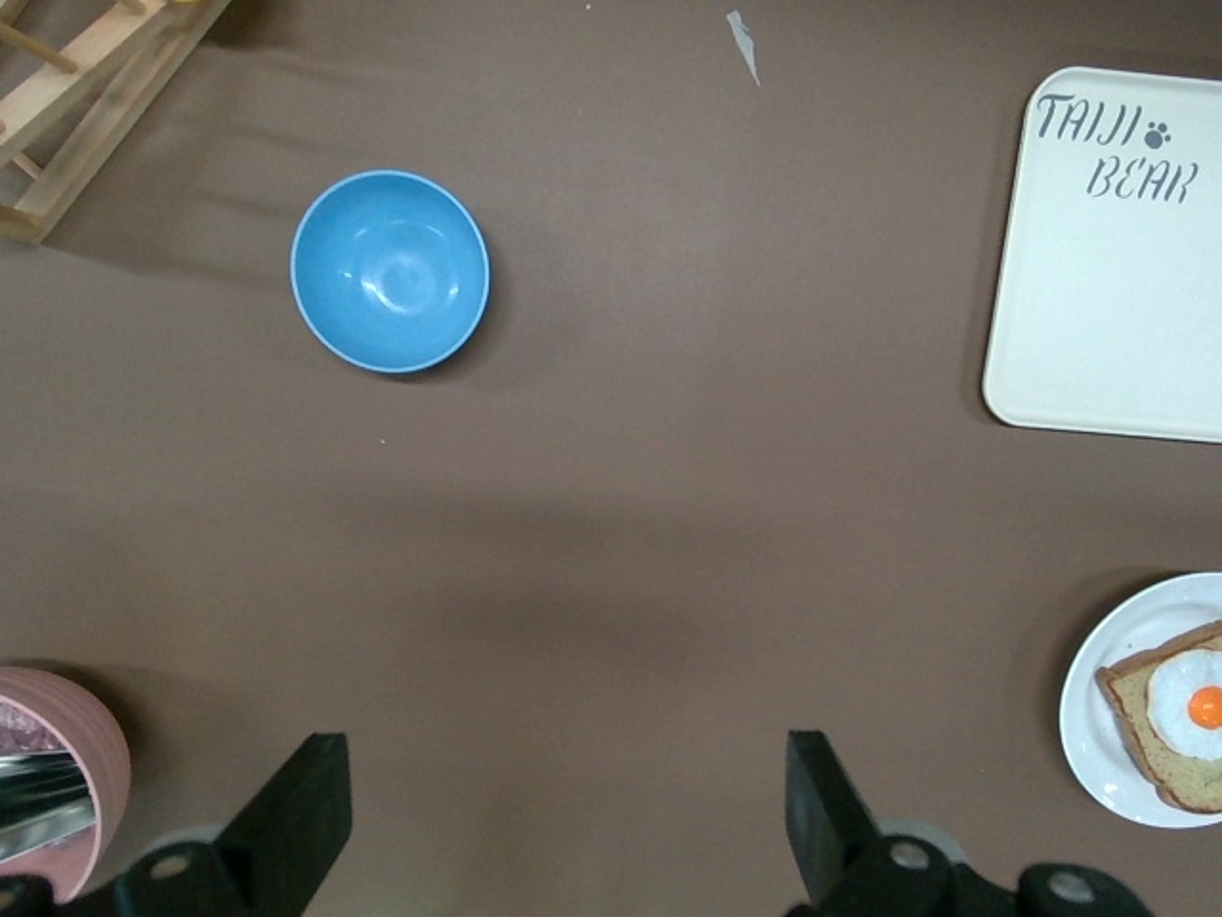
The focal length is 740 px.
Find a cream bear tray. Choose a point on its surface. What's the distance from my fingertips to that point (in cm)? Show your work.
Where the fingertips would meet: at (570, 747), depth ≈ 16.4 cm
Cream bear tray: at (1104, 344), depth ≈ 57.5 cm
Forward = object depth - fingertip depth = 57.5 - 16.4 = 41.1 cm
Right of the fingertips ≈ 39.3 cm
Down from the fingertips ≈ -15.8 cm
Total distance = √(forward² + right² + down²) = √(41.1² + 39.3² + (-15.8)²) = 59.0 cm
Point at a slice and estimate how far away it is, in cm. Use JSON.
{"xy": [1186, 782], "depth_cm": 57.5}
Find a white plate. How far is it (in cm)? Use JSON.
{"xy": [1180, 602], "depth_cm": 59.2}
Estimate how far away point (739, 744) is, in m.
0.618
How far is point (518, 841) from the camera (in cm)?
62.4
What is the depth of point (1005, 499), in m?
0.593
